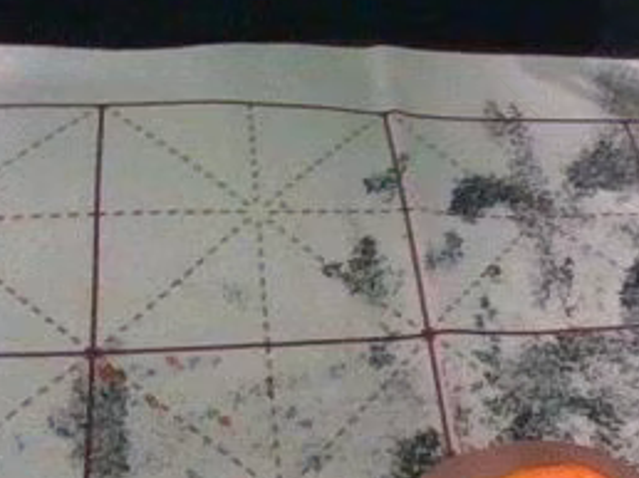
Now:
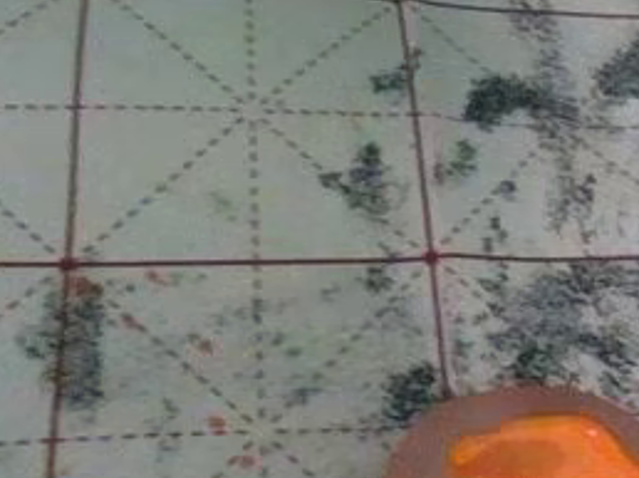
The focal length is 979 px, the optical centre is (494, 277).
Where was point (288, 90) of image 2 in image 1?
[289, 193]
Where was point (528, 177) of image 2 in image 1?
[512, 261]
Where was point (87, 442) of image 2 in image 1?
out of view
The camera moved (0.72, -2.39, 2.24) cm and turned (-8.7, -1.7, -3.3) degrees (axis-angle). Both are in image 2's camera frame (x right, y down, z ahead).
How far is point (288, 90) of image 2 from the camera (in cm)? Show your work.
Same point in image 1: (289, 193)
Lens distortion: small
With the camera's turn undone = (289, 193) rotated by (8.7, 1.7, 3.3) degrees = (324, 30)
Shift in y = 30 - 90 = -60 px
Pixels from centre = 30 - 277 = -247 px
Depth = (focal length * move down - pixels from centre * move ahead) / shift = (979 * (-2.39) - (-247) * 2.24) / (-60) = (-2339.81 - (-553.28)) / (-60) = -1786.53 / (-60) = 29.8 cm
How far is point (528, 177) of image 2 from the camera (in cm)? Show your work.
Same point in image 1: (512, 261)
Lens distortion: small
With the camera's turn undone = (512, 261) rotated by (8.7, 1.7, 3.3) degrees = (547, 113)
Shift in y = 113 - 177 = -64 px
Pixels from centre = 113 - 277 = -164 px
Depth = (focal length * move down - pixels from centre * move ahead) / shift = (979 * (-2.39) - (-164) * 2.24) / (-64) = (-2339.81 - (-367.36)) / (-64) = -1972.45 / (-64) = 30.8 cm
